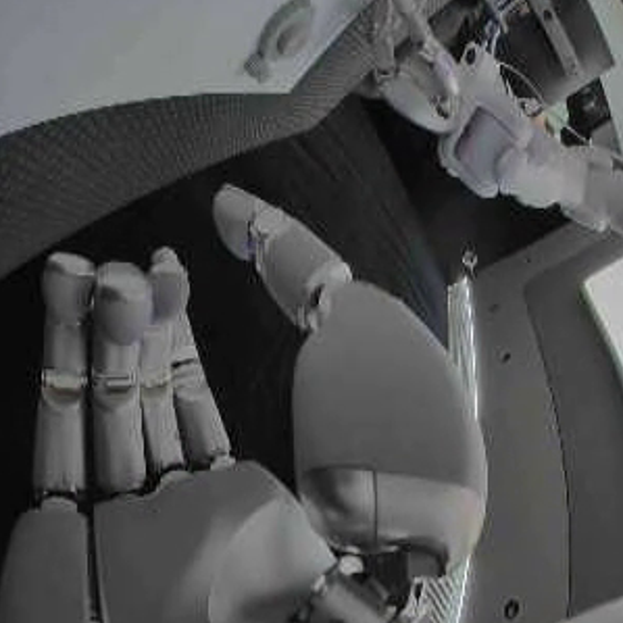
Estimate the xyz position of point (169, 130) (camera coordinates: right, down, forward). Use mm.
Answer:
(-126, -139, 219)

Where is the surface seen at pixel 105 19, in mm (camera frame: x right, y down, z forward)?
(-89, -114, 80)

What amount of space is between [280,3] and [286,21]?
1.5 cm

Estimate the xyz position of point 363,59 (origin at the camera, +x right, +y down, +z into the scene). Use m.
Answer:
(0.135, -0.424, 0.519)

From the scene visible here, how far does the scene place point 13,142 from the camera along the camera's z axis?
81 mm

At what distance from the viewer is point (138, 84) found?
0.452 ft

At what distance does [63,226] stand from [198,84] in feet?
0.529

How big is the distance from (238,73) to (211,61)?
5.6 cm

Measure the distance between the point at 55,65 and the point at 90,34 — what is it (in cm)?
2.2

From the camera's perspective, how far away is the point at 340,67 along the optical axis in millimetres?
463

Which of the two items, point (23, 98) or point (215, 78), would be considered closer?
point (23, 98)

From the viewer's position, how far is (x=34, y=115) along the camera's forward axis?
83mm

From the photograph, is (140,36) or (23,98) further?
(140,36)

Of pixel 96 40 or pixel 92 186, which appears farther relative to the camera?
pixel 92 186

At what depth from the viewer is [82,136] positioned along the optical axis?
129 mm

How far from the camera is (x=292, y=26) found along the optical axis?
19.8 cm

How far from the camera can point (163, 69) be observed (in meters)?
0.146

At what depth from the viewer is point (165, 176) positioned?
29.3 cm

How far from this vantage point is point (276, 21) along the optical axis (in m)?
0.188

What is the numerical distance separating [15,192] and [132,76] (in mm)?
100

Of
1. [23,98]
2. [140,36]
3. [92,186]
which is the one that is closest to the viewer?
[23,98]

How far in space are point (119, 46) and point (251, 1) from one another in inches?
3.99

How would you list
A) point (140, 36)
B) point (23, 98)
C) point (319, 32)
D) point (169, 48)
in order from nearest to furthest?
point (23, 98)
point (140, 36)
point (169, 48)
point (319, 32)
